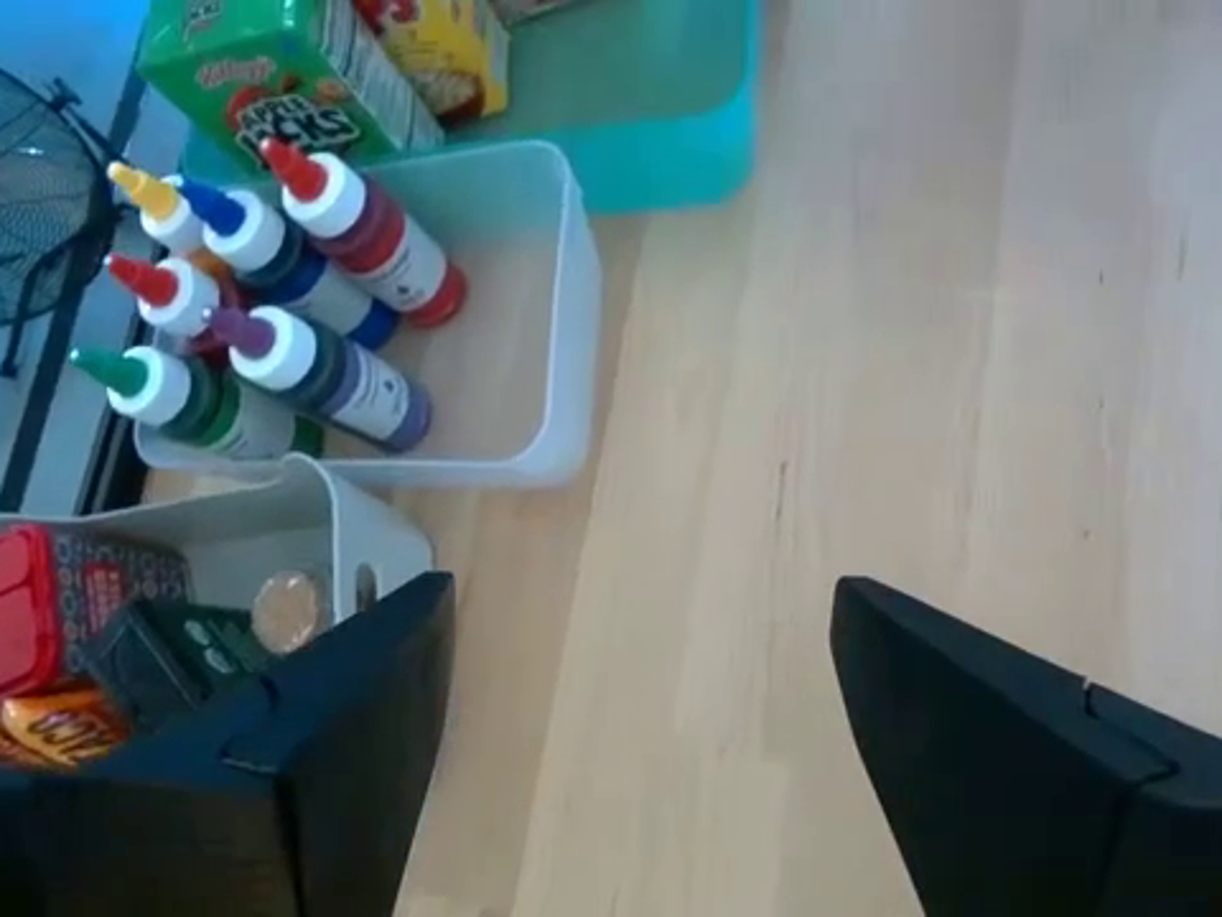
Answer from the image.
Is the breadth of the red-capped bottle at (344, 212) smaller than 2 inches?
1: No 2: Yes

2

